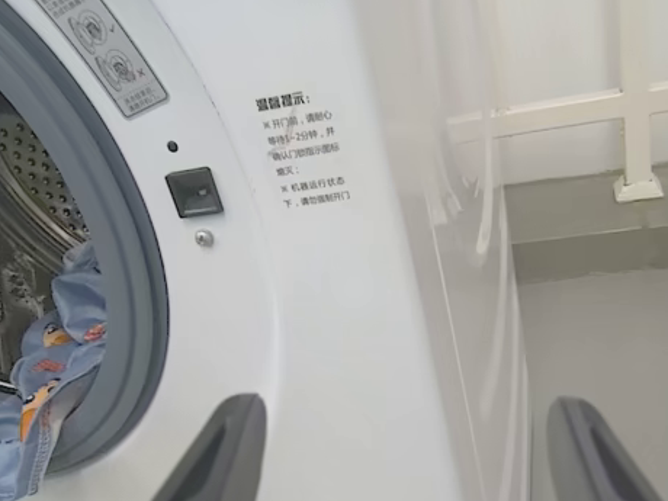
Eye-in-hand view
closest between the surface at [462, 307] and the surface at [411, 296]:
The surface at [411, 296]
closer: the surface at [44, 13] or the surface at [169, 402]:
The surface at [44, 13]
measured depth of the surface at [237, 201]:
325 mm
